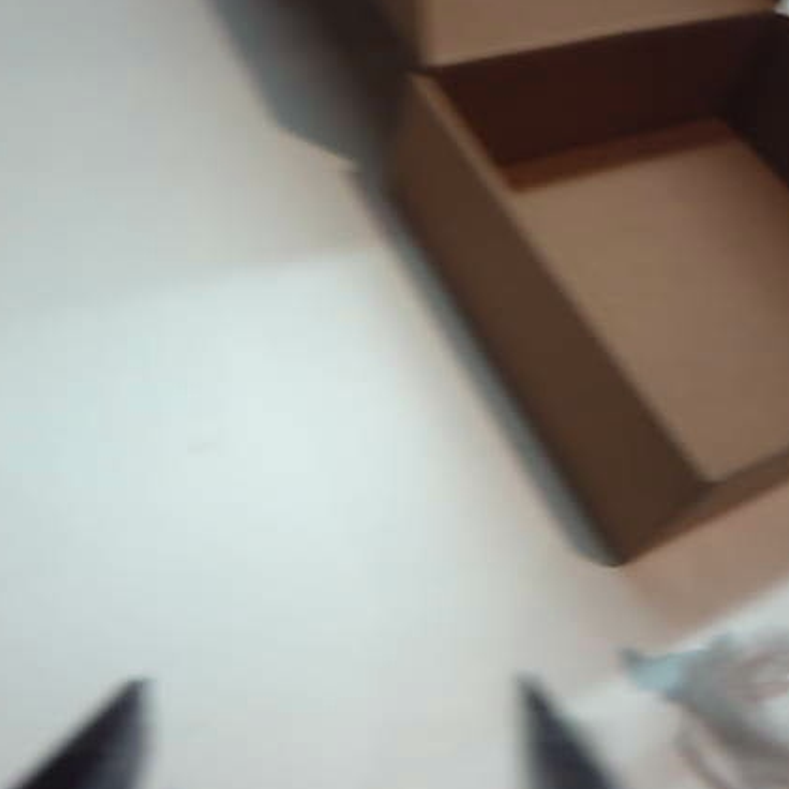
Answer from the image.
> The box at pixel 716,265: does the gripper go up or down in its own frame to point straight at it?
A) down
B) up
A)
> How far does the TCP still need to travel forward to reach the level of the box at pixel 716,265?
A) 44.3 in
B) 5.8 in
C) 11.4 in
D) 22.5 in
C)
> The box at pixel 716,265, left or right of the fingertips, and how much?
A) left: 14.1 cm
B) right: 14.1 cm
B)
